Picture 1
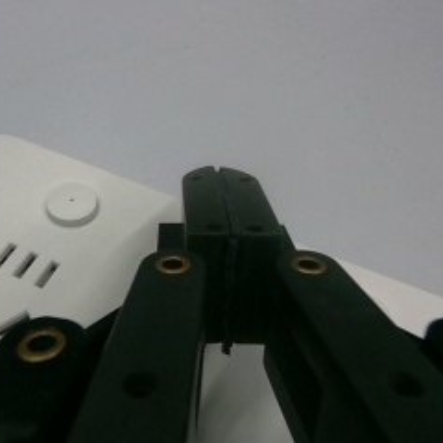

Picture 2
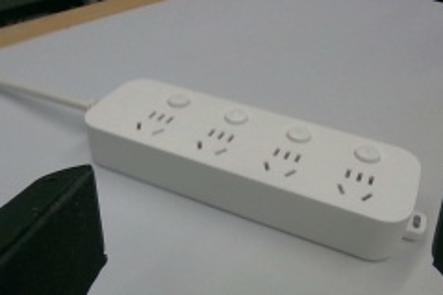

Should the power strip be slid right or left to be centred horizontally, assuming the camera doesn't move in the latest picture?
left
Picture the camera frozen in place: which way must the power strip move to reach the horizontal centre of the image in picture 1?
right
